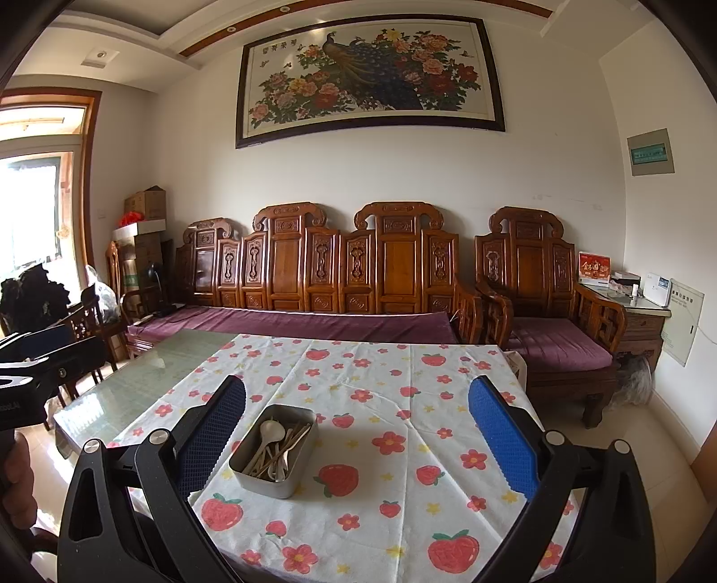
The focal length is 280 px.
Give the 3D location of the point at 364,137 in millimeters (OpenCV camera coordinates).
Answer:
(45, -1022, 1487)

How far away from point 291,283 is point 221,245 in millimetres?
656

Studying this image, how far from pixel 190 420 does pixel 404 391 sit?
0.677 meters

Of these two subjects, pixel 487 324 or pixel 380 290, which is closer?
pixel 487 324

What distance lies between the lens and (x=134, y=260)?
5.197 feet

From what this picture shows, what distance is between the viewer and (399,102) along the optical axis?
4.458ft

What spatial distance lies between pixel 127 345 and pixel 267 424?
171.6 cm

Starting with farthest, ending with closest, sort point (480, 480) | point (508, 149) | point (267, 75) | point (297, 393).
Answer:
point (267, 75), point (508, 149), point (297, 393), point (480, 480)

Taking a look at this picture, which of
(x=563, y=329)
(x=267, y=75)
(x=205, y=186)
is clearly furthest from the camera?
(x=205, y=186)

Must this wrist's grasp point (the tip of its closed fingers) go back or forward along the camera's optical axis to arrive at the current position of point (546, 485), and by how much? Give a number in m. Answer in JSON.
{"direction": "back", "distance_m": 0.083}

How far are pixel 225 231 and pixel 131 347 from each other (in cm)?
110.1

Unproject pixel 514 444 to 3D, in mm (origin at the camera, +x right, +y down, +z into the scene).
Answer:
(53, 48, 73)

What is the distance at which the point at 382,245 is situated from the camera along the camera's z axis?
5.209ft

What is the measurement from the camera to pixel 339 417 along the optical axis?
23.89 inches

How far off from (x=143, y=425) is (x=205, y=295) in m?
1.518

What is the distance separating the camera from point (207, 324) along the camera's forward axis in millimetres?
1484

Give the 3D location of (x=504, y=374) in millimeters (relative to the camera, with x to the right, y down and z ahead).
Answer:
(446, 216, 728)

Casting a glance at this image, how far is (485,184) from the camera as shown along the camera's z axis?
142.2 cm

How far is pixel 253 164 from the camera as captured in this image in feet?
5.451

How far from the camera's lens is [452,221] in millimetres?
1530

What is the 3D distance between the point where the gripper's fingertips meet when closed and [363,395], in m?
0.601

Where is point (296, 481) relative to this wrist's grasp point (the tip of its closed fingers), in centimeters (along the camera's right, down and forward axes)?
(-10.7, 28.0, 27.8)

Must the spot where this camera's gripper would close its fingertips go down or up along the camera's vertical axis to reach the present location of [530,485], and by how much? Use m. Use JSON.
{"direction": "down", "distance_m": 0.019}

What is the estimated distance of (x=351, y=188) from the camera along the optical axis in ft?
5.240

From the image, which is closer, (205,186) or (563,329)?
(563,329)

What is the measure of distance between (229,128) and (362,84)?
3.351ft

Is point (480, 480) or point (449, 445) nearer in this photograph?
point (480, 480)
